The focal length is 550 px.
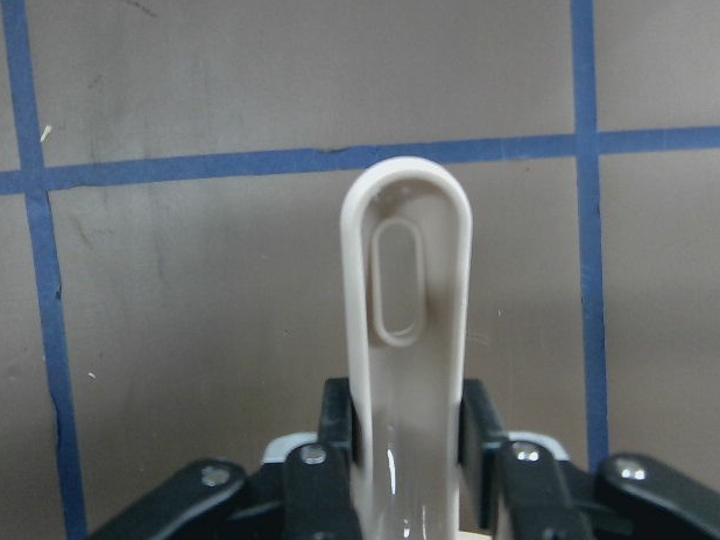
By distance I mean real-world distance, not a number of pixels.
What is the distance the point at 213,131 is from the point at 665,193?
199 mm

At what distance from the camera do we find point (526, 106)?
0.23 meters

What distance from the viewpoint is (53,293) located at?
0.782ft

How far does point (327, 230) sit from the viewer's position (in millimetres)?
238

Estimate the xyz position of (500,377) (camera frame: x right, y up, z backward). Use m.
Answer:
(0.063, -0.048, -0.242)

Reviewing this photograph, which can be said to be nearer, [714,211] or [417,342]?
[417,342]

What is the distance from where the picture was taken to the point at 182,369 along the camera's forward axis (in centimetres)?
24.1

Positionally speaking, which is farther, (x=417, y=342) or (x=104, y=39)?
(x=104, y=39)

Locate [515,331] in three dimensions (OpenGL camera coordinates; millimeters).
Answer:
(69, -27, -241)

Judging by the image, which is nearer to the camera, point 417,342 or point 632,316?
point 417,342

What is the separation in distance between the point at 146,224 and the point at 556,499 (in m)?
0.20

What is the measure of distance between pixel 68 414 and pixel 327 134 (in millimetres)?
168

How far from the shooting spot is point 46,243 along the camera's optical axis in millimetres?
237

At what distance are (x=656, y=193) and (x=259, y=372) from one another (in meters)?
0.19

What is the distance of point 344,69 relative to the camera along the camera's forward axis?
0.766 ft

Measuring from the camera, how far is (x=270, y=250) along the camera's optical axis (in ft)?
0.78

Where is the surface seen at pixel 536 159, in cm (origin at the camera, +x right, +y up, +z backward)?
(7.7, 4.8, -23.6)

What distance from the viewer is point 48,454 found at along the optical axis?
0.797ft

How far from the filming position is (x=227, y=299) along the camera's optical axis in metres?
0.24

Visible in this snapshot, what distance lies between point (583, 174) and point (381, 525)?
0.17m

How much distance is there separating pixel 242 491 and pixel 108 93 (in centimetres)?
19.4
